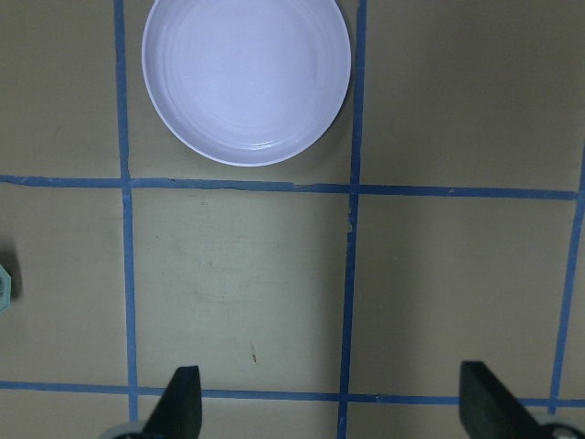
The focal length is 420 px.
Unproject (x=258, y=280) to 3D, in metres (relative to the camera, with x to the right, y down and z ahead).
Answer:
(-0.041, 0.066, 0.470)

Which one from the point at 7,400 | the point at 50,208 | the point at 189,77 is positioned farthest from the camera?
the point at 7,400

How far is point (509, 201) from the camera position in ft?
1.49

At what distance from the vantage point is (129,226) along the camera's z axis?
0.46 metres

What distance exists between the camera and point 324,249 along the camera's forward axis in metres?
0.46

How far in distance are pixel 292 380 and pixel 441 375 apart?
0.561 feet

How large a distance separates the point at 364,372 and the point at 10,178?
0.44 meters

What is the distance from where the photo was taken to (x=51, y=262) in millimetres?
468

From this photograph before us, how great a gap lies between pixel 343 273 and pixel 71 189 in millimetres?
308

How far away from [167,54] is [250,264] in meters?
0.23

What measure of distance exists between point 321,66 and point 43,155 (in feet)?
1.01

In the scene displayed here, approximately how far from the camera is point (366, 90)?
43.6 cm

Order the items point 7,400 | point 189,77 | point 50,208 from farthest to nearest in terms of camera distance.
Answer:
1. point 7,400
2. point 50,208
3. point 189,77

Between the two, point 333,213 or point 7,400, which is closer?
point 333,213

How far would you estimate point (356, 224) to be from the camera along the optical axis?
45.9 cm

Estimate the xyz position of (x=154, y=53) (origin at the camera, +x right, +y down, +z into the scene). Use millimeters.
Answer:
(-138, -164, 415)

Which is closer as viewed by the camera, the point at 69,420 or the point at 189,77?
the point at 189,77

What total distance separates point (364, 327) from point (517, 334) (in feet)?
0.57

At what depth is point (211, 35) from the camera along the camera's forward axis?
424 millimetres

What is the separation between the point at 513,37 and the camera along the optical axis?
16.81 inches

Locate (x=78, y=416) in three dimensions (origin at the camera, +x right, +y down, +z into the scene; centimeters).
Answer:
(-25.5, 23.0, 49.6)

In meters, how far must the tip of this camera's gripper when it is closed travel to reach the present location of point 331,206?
0.31

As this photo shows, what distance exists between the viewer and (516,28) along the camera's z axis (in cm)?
42.6

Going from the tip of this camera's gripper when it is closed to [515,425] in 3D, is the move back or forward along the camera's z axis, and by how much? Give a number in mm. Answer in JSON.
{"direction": "back", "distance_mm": 49}

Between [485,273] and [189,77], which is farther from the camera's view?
[485,273]

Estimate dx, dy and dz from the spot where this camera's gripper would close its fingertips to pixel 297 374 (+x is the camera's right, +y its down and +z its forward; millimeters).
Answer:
(-9, 119, 327)

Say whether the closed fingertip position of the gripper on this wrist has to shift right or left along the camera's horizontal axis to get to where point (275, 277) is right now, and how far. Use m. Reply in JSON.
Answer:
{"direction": "left", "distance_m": 0.034}
